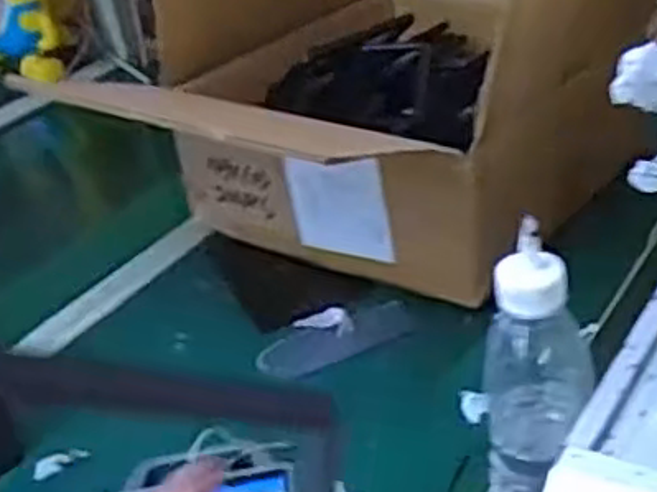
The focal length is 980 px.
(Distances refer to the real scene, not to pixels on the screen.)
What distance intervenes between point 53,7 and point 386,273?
0.779m

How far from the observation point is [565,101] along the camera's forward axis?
80.1 centimetres

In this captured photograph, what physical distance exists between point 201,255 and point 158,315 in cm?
10.4

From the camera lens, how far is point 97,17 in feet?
4.683

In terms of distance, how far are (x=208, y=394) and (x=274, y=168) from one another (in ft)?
0.647

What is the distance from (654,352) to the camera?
501 millimetres

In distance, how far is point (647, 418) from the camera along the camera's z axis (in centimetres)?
45.9

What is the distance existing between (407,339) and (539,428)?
9.58 inches

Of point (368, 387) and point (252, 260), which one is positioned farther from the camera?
point (252, 260)

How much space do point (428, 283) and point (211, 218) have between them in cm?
23.9

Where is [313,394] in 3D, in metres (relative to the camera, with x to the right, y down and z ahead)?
(-0.010, 0.113, 0.746)

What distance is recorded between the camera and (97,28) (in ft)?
4.719

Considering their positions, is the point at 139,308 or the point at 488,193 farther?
the point at 139,308

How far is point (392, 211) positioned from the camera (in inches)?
30.68

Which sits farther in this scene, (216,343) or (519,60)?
(216,343)

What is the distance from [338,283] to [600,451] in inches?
18.61

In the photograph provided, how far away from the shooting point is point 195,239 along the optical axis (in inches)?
37.35

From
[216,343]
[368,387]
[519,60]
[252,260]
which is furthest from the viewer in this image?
[252,260]

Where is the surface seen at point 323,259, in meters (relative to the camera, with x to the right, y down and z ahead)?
(-0.003, 0.012, 0.866)

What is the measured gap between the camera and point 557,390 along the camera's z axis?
53.3cm

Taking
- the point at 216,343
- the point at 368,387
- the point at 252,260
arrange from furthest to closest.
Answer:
the point at 252,260 > the point at 216,343 > the point at 368,387

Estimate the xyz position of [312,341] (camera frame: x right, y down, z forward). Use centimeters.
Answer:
(-1.2, 7.6, 77.9)

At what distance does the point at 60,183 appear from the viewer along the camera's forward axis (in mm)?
1509
